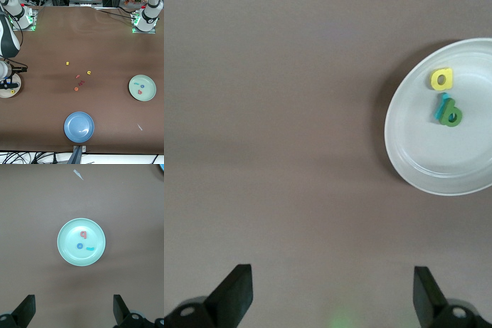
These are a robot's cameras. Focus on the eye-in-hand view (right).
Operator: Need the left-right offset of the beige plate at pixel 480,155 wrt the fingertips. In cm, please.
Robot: For the fingers to line up with the beige plate at pixel 480,155, the hand should shift 18.7 centimeters right.
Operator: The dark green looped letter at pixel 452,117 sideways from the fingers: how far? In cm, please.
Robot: The lateral shift required before the jaws line up with the dark green looped letter at pixel 452,117 is 13.7 centimeters right.
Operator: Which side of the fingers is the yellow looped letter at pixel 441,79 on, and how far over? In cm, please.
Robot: The side offset from the fingertips to the yellow looped letter at pixel 441,79 works out to 11.7 centimeters right.
